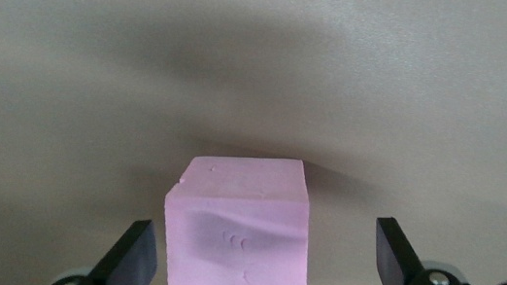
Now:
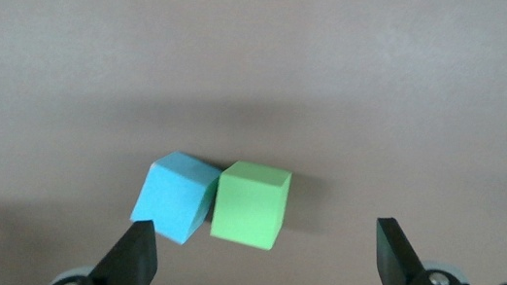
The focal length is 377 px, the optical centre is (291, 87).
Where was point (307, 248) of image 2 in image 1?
out of view
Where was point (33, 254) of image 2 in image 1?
out of view
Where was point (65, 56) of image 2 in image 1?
out of view
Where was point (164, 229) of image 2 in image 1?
out of view
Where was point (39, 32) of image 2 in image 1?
out of view
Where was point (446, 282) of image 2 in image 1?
on the gripper
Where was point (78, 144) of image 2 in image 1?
out of view
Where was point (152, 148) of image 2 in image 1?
out of view
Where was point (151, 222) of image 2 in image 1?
on the gripper
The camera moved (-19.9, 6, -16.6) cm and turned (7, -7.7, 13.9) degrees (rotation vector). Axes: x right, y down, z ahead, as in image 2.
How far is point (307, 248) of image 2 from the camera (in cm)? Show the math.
In image 1: out of view, so can't triangulate
Depth by eye ≈ 40.2 cm
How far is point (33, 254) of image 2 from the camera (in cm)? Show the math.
In image 1: out of view, so can't triangulate
Depth by eye ≈ 43.6 cm
